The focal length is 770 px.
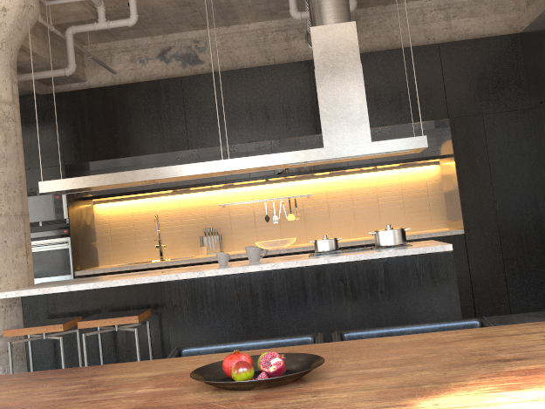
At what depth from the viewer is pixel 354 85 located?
614cm

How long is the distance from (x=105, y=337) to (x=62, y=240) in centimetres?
278

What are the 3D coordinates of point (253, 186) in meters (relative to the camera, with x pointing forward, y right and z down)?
(9.66, -0.24, -0.23)

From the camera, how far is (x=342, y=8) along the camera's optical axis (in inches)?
245

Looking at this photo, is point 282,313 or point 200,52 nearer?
point 282,313

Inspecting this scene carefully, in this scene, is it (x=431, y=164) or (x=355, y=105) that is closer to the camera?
(x=355, y=105)

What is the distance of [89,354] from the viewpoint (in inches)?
247

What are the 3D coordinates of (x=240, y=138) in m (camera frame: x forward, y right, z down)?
(8.66, -0.36, -0.75)

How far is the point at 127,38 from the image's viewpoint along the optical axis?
9.76m

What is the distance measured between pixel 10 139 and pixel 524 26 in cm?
637

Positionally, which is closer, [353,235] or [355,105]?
[355,105]

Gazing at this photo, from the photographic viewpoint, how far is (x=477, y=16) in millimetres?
9544

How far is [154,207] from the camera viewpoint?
9.73 meters

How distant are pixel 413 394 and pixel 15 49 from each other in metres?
5.49

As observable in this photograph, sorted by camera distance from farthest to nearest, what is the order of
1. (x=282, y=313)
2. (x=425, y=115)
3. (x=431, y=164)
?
(x=431, y=164), (x=425, y=115), (x=282, y=313)

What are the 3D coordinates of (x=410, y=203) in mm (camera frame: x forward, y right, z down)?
(9541, 1682, -15)

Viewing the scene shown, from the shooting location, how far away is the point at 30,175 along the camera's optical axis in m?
8.80

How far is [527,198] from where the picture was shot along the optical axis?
8.47 m

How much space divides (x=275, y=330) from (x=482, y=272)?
3454 millimetres

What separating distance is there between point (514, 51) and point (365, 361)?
6.66m

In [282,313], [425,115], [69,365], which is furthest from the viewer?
[425,115]

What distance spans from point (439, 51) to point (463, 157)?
3.96ft

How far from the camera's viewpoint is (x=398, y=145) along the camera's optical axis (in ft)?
19.8
